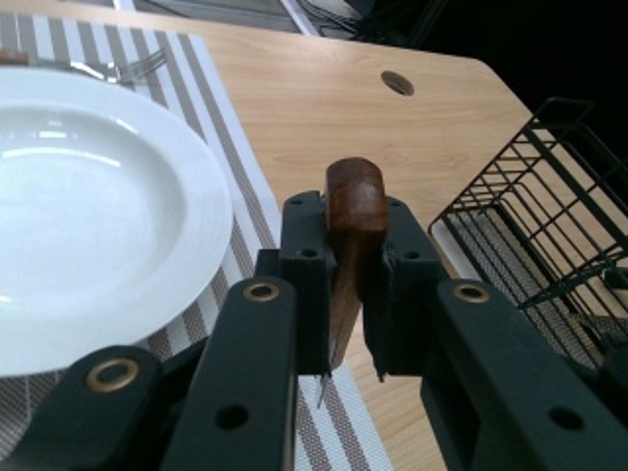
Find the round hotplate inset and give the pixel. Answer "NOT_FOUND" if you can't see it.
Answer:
NOT_FOUND
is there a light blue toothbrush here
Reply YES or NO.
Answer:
NO.
How far would I have to move to get from the point at 165,44 to the wooden-handled knife at 350,230 in a straight line? Use a full sentence. Answer "NOT_FOUND" if you can't see it.
Answer:
The real-world distance between the point at 165,44 and the wooden-handled knife at 350,230 is approximately 411 mm.
